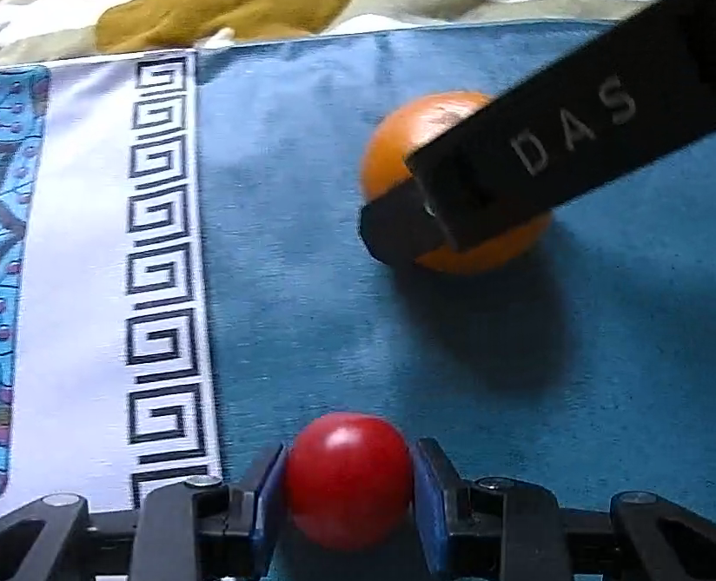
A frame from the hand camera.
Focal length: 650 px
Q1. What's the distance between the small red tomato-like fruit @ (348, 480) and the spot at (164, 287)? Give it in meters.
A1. 0.10

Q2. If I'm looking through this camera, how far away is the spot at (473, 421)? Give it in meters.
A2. 0.18

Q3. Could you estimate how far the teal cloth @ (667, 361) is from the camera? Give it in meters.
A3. 0.19

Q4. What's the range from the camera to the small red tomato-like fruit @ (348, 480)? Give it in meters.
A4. 0.13

